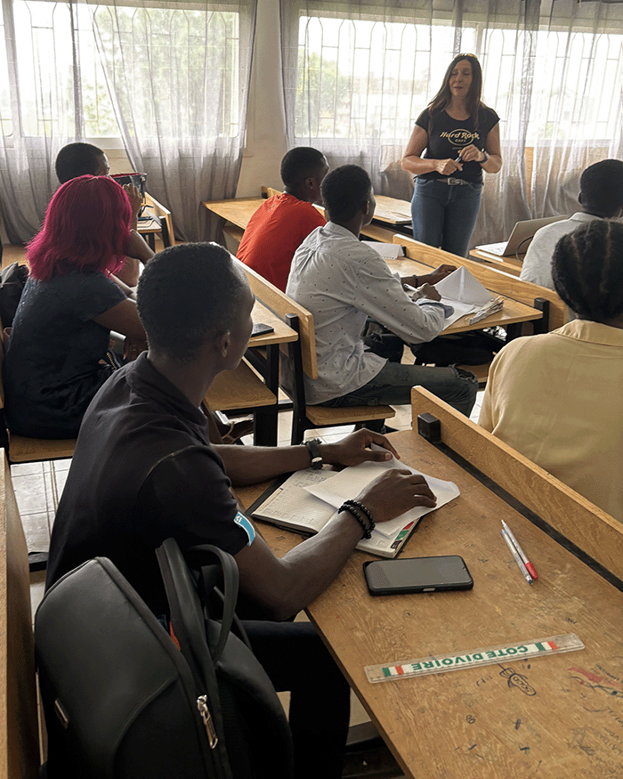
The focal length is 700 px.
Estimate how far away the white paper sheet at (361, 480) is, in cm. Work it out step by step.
Endpoints: (304, 488), (459, 494)
Real span: about 31.2 cm
Span in pixels = sqrt((459 - 304)^2 + (494 - 488)^2) = 155 px
Distance = focal length * real span / span in pixels = 700 * 31.2 / 155 = 140.9 cm
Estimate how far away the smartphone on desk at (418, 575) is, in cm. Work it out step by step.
Endpoints: (365, 578), (469, 571)
Real span: about 17.2 cm
Span in pixels = sqrt((469 - 365)^2 + (578 - 571)^2) = 104 px
Distance = focal length * real span / span in pixels = 700 * 17.2 / 104 = 115.8 cm
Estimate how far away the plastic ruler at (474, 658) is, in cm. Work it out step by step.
Endpoints: (365, 675), (580, 641)
Real span: about 30.6 cm
Span in pixels = sqrt((580 - 365)^2 + (675 - 641)^2) = 218 px
Distance = focal length * real span / span in pixels = 700 * 30.6 / 218 = 98.3 cm
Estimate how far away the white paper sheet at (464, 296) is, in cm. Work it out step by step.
Endpoints: (444, 327), (491, 293)
Real span: about 24.1 cm
Span in pixels = sqrt((491 - 444)^2 + (327 - 293)^2) = 58 px
Distance = focal length * real span / span in pixels = 700 * 24.1 / 58 = 290.9 cm
